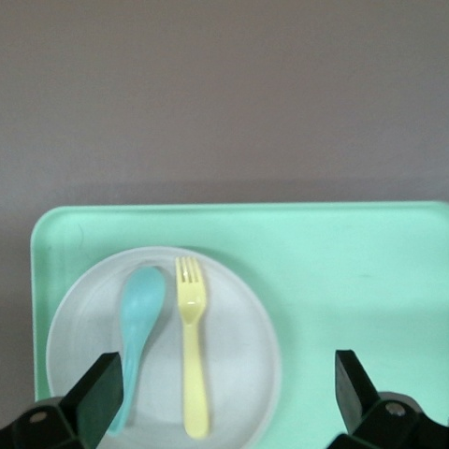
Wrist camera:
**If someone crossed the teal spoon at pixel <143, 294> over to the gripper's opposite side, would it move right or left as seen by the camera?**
right

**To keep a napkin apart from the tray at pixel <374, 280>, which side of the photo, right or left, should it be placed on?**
left

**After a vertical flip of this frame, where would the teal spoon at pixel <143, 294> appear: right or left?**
left

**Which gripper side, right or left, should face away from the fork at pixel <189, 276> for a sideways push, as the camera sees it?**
right

